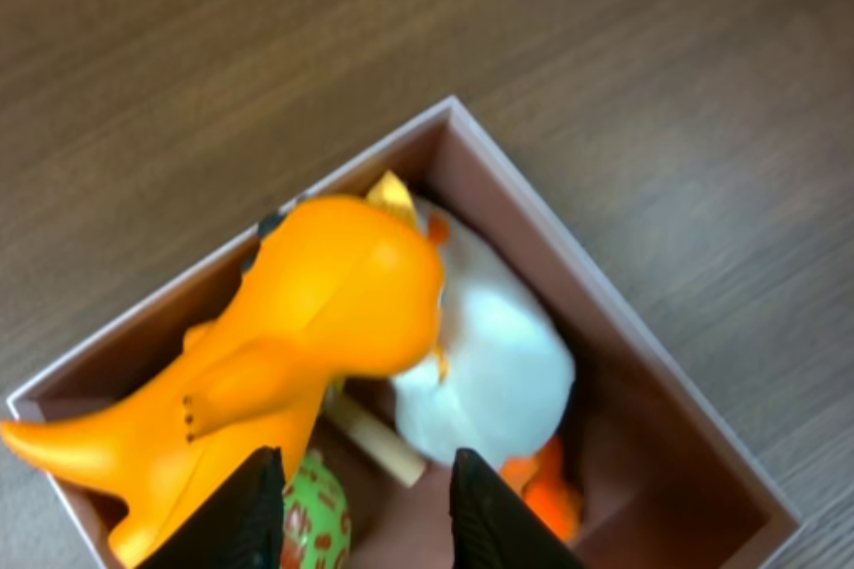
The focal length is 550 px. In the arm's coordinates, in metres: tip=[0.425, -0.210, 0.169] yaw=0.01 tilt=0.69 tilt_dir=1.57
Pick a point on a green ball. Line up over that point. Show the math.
Green ball: at (314, 554)
Spot straight below the gripper: (365, 435)
Offset right in the picture ~ -0.018 m
Offset up in the picture ~ -0.042 m
Picture right, in the arm's axes = (cos(yaw), sin(yaw)) = (cos(0.01), sin(0.01)) = (1.000, 0.010)
Picture up, in the arm's axes = (-sin(yaw), cos(yaw)) = (-0.010, 1.000)
Move = offset right * picture right + offset up * picture up = -0.018 * (1.000, 0.010) + (-0.042) * (-0.010, 1.000) = (-0.018, -0.042) m
New position = tip + move = (0.425, -0.210) + (-0.018, -0.042) = (0.407, -0.252) m
Length of the move = sqrt((-0.018)**2 + (-0.042)**2) = 0.046 m
Lined up already (within 0.02 m)? 0.046 >= 0.02, so no
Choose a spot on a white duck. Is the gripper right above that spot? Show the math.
White duck: at (487, 407)
Spot straight below the gripper: (365, 435)
Offset right in the picture ~ 0.045 m
Offset up in the picture ~ 0.013 m
Picture right, in the arm's axes = (cos(yaw), sin(yaw)) = (cos(0.01), sin(0.01)) = (1.000, 0.010)
Picture up, in the arm's axes = (-sin(yaw), cos(yaw)) = (-0.010, 1.000)
Move = offset right * picture right + offset up * picture up = 0.045 * (1.000, 0.010) + 0.013 * (-0.010, 1.000) = (0.045, 0.013) m
New position = tip + move = (0.425, -0.210) + (0.045, 0.013) = (0.470, -0.197) m
Length of the move = sqrt(0.045**2 + 0.013**2) = 0.047 m
Lined up (within 0.02 m)? 0.047 >= 0.02, so no
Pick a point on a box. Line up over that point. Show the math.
Box: at (692, 521)
Spot straight below the gripper: (365, 435)
Offset right in the picture ~ 0.131 m
Offset up in the picture ~ -0.031 m
Picture right, in the arm's axes = (cos(yaw), sin(yaw)) = (cos(0.01), sin(0.01)) = (1.000, 0.010)
Picture up, in the arm's axes = (-sin(yaw), cos(yaw)) = (-0.010, 1.000)
Move = offset right * picture right + offset up * picture up = 0.131 * (1.000, 0.010) + (-0.031) * (-0.010, 1.000) = (0.131, -0.030) m
New position = tip + move = (0.425, -0.210) + (0.131, -0.030) = (0.556, -0.240) m
Length of the move = sqrt(0.131**2 + (-0.030)**2) = 0.134 m
Lined up already (within 0.02 m)? 0.134 >= 0.02, so no
